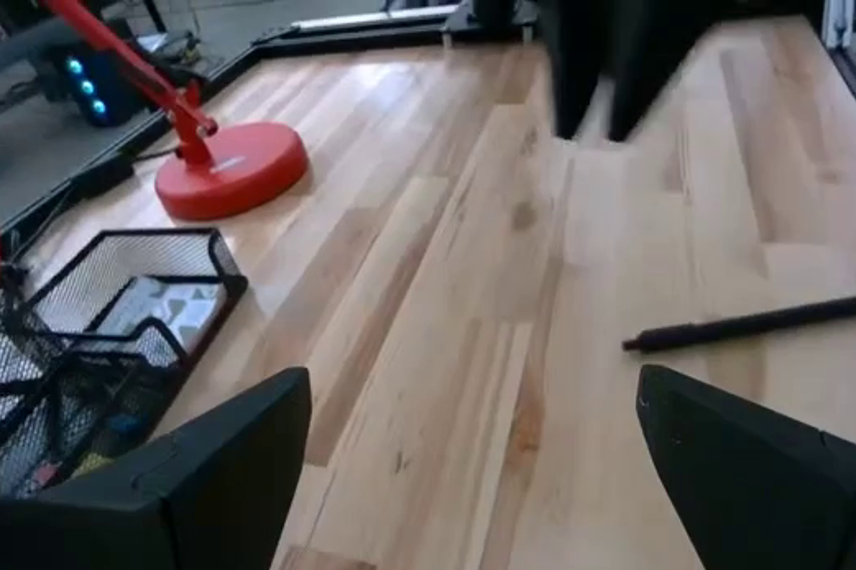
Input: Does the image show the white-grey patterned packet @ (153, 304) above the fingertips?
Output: yes
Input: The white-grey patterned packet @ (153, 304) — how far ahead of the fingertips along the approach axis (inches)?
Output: 10.2 in
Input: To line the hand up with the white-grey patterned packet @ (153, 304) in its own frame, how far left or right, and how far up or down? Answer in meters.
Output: 0.214 m to the left, 0.078 m down
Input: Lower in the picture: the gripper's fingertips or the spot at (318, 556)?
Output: the spot at (318, 556)
